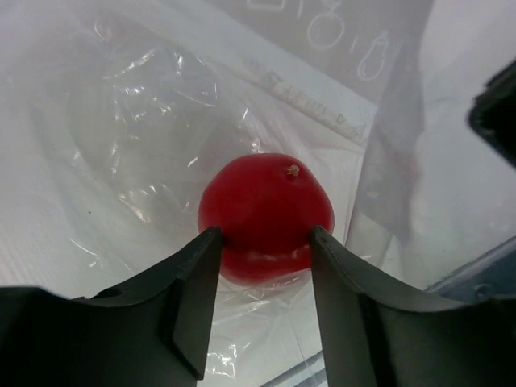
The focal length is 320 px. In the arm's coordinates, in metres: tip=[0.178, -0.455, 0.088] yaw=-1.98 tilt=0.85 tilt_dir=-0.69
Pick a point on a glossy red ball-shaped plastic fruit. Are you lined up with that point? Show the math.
Glossy red ball-shaped plastic fruit: pixel (267, 202)
Spot straight below the gripper: (264, 234)
Gap right in the image ≈ 0.000 m
Gap up in the image ≈ 0.015 m
Image right, in the arm's axes = (cos(yaw), sin(yaw)) = (cos(-1.98), sin(-1.98)) = (-0.398, -0.917)
Image up, in the arm's axes = (-sin(yaw), cos(yaw)) = (0.917, -0.398)
Move = gap right × image right + gap up × image up = 0.000 × (-0.398, -0.917) + 0.015 × (0.917, -0.398) = (0.014, -0.006) m
Target = tip + move = (0.178, -0.455) + (0.014, -0.006) = (0.192, -0.461) m
Length of the move = √(0.014² + (-0.006)²) = 0.015 m
Lined up (within 0.02 m)? 0.015 < 0.02, so yes
